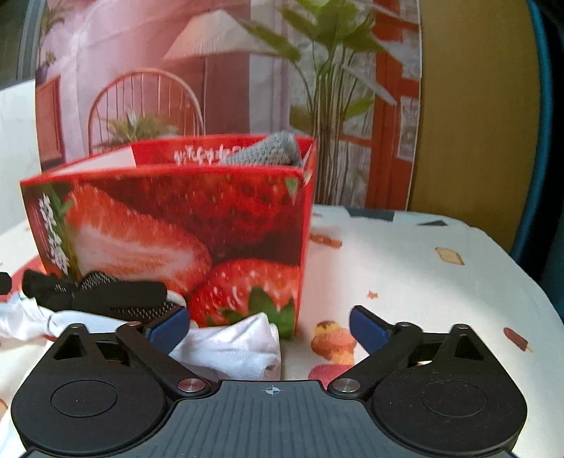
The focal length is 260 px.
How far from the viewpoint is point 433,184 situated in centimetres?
52.9

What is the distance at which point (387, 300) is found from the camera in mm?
240

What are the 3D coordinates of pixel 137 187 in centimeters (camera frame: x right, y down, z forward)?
(-9.0, -3.9, 15.8)

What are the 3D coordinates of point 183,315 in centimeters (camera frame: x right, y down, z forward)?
(-4.1, 3.3, 11.6)

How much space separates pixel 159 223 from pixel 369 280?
0.709 ft

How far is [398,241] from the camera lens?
357 millimetres

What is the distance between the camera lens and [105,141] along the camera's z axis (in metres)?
0.633

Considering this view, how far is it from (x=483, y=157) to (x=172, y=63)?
76.3 centimetres

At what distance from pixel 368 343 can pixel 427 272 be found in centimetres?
23.0

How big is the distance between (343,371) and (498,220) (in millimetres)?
548

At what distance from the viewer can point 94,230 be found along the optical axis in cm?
18.5

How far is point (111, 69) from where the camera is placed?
1.719ft

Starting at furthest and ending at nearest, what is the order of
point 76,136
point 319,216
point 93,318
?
point 76,136
point 319,216
point 93,318

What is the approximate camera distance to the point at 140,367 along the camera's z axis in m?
0.065

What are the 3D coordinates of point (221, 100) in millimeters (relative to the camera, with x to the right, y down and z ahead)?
(-118, -344, 552)

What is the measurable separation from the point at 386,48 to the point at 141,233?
0.613m

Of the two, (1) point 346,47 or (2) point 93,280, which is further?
(1) point 346,47

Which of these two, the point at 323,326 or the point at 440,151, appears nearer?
the point at 323,326

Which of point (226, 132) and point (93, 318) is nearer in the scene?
point (93, 318)

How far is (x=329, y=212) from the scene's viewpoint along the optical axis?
1.516ft

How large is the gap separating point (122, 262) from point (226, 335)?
118 mm

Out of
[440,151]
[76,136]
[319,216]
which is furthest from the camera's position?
[76,136]

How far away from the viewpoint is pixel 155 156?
0.385m
